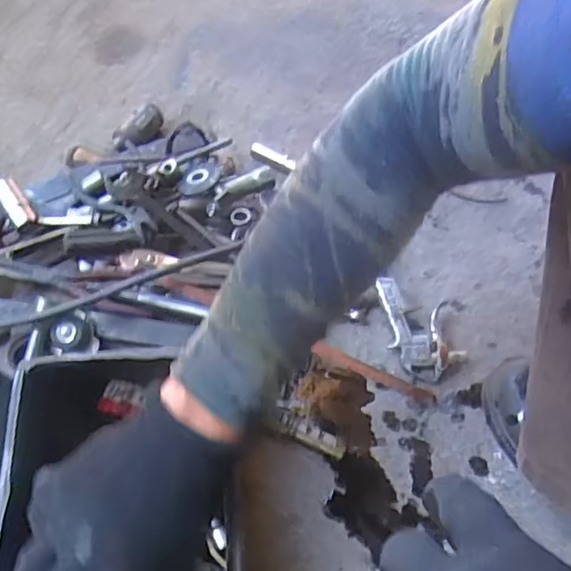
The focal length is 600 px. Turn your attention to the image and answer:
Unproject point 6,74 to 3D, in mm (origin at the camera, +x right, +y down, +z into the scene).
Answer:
(-384, -291, 820)

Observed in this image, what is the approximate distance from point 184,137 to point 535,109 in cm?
49.3

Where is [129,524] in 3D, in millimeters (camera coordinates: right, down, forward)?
(-84, 129, 322)

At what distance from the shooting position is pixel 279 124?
32.36 inches

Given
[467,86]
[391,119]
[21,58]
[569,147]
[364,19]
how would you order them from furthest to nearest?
[364,19] → [21,58] → [391,119] → [467,86] → [569,147]

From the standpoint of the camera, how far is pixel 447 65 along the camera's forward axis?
29.5cm

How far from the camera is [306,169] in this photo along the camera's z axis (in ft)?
1.139

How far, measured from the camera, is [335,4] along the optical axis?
1.003 meters

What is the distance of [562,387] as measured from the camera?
44.1 centimetres

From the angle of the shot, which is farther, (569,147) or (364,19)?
(364,19)

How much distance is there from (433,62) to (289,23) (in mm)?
703

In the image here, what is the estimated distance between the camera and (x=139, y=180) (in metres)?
0.626

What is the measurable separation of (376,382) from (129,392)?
0.820 ft

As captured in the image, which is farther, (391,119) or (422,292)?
(422,292)

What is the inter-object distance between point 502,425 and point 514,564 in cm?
43.8

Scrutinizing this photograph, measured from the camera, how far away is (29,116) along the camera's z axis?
0.780m

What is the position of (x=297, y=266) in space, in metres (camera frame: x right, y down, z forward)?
(0.007, -0.011, 0.343)

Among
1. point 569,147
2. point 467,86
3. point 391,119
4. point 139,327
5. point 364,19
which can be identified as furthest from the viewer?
point 364,19

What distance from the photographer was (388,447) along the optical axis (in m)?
0.586

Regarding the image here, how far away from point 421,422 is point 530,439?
0.137m

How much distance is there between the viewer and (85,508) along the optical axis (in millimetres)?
319

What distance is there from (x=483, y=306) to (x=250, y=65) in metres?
0.480

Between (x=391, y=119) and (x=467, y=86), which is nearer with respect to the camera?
(x=467, y=86)
